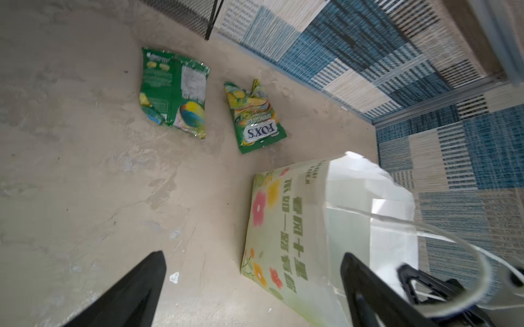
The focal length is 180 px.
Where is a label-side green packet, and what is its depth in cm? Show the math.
Position in the image: (174, 90)
Edges: (171, 126), (176, 53)
Size in pixels = sqrt((176 - 171)^2 + (126 - 53)^2) = 73 px
Physical size ≈ 15.1 cm
Distance from the camera = focal length * physical size / size in pixels = 180 * 15.1 / 73 = 37.2 cm
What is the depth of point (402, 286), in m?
0.24
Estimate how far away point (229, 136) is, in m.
0.44
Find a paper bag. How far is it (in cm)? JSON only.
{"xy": [272, 212], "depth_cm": 28.0}
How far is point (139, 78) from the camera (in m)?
0.37
